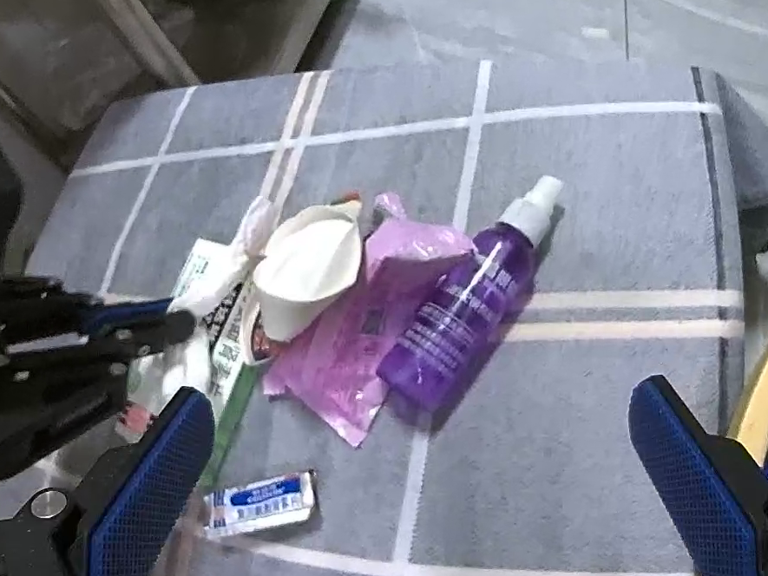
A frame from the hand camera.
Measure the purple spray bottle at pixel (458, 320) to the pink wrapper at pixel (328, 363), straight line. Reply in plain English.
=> The vector from the purple spray bottle at pixel (458, 320) to the pink wrapper at pixel (328, 363) has a length of 6.0 cm.
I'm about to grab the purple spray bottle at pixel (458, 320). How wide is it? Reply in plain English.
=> Edge to edge, the purple spray bottle at pixel (458, 320) spans 3.3 cm.
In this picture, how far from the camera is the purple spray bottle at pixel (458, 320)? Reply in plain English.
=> The estimated depth of the purple spray bottle at pixel (458, 320) from the camera is 22.6 cm.
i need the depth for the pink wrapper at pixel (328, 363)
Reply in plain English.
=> The estimated depth of the pink wrapper at pixel (328, 363) from the camera is 22.7 cm.
